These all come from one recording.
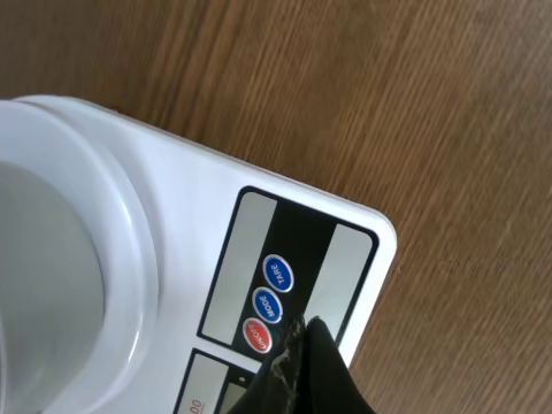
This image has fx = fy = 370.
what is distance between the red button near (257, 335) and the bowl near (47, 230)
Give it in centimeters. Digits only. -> 8.4
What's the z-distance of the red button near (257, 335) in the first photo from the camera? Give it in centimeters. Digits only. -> 15.3
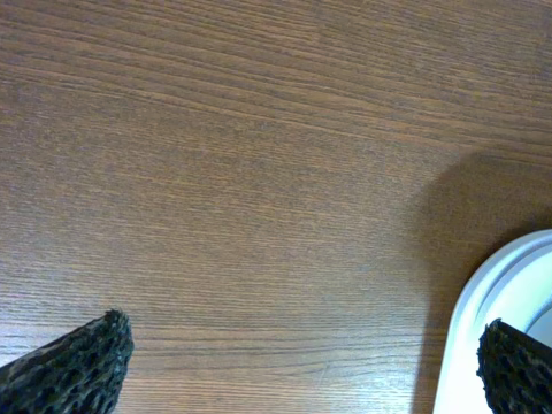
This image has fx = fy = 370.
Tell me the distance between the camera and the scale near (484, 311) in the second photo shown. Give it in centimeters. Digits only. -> 22.7
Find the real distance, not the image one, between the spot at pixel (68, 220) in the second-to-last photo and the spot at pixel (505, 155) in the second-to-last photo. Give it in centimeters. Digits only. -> 16.2
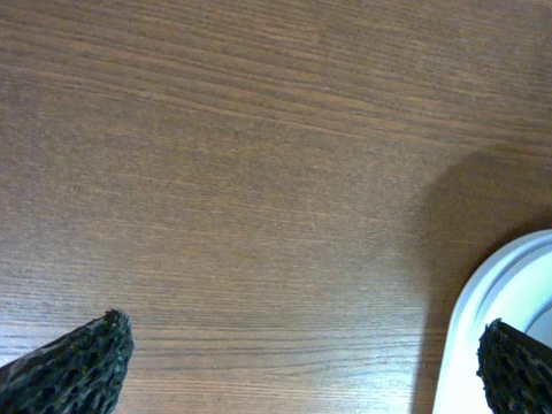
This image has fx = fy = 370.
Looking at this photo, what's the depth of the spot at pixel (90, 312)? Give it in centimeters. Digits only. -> 24.5
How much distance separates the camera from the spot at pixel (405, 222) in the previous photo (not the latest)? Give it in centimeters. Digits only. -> 25.0
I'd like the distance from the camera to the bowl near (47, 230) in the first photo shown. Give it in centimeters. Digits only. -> 13.3
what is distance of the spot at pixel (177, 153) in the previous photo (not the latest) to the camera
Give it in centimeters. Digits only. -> 23.4
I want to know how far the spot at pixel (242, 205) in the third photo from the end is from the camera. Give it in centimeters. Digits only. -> 14.7
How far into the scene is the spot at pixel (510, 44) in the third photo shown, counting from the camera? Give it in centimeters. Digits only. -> 23.7
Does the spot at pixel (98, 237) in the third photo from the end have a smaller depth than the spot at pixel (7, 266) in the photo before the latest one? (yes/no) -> yes
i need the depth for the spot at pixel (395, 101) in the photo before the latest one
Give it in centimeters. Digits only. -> 23.7
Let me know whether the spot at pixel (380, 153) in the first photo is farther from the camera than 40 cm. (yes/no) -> no
